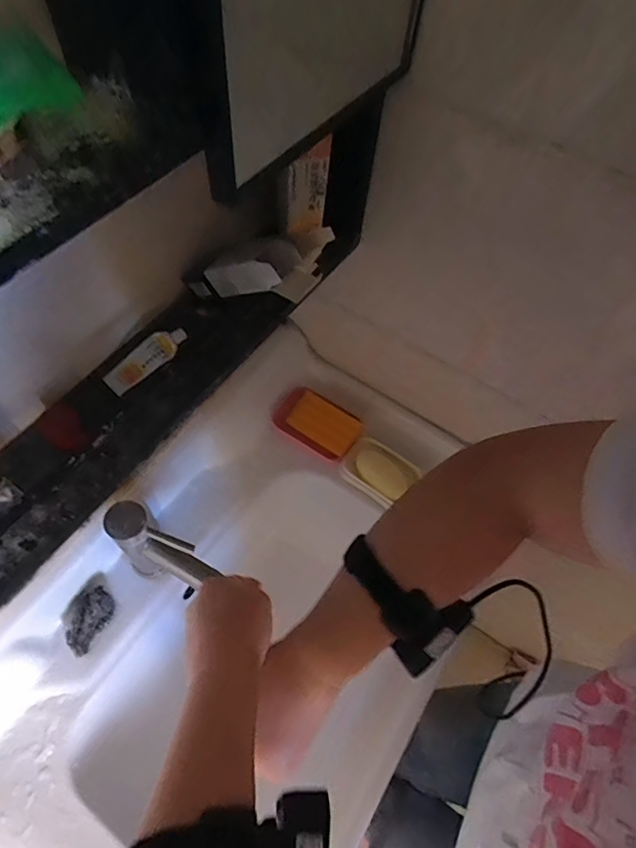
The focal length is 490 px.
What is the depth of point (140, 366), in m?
0.460
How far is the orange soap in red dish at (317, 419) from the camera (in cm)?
77.5
